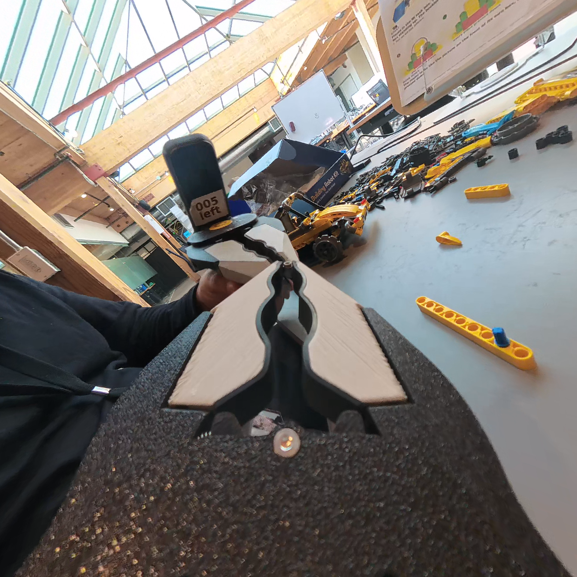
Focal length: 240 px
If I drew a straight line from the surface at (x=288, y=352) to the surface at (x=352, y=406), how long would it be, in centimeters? ~18.0 cm
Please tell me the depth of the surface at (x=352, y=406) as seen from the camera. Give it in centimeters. Depth: 6.4 cm.
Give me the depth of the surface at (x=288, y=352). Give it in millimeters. I'd say 240 mm.
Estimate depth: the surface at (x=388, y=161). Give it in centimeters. 52.4 cm from the camera.
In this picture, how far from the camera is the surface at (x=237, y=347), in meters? Roughly 0.079 m.
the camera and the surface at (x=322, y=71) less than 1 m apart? no
